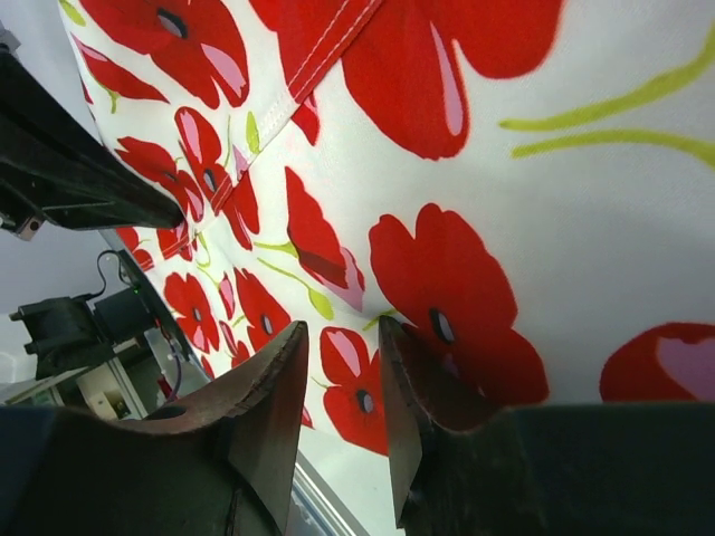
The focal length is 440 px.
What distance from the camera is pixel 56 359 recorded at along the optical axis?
1.650 feet

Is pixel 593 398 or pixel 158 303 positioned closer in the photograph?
pixel 593 398

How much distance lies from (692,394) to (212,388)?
8.9 cm

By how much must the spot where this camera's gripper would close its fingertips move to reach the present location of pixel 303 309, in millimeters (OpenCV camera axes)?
(-18, -3, 35)

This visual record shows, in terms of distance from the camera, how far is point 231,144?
0.17m

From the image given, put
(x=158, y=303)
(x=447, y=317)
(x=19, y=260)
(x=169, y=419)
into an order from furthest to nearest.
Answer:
1. (x=19, y=260)
2. (x=158, y=303)
3. (x=447, y=317)
4. (x=169, y=419)

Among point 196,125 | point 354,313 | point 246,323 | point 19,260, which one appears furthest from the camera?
point 19,260

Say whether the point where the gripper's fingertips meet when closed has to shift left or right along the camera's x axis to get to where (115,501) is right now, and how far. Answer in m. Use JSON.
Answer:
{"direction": "left", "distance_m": 0.017}

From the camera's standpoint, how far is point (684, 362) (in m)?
0.08

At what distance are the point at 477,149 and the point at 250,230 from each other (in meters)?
0.12

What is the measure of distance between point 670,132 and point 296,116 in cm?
9.3

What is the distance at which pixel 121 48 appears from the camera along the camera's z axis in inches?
7.33

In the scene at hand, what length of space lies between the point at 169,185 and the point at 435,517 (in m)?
0.23

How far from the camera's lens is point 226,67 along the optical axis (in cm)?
14.1

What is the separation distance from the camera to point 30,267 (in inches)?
29.21

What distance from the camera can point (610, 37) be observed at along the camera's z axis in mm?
62

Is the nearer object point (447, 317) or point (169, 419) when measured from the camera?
point (169, 419)

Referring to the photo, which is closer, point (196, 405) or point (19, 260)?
point (196, 405)

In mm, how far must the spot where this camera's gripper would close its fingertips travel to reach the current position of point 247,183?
68

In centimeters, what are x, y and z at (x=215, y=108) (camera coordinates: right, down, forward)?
(-5.3, -6.0, 16.2)

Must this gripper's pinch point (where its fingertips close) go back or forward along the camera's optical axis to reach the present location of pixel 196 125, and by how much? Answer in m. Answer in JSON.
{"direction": "forward", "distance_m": 0.032}

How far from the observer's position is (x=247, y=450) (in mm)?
70

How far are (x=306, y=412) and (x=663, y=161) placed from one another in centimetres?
20.5

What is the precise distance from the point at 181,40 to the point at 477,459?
0.17m

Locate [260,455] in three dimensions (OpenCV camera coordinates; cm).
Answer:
(-1.8, 3.3, 7.9)

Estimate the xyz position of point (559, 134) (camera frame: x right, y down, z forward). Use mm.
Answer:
(34, -23, 74)

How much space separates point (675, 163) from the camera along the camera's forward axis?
0.06 meters
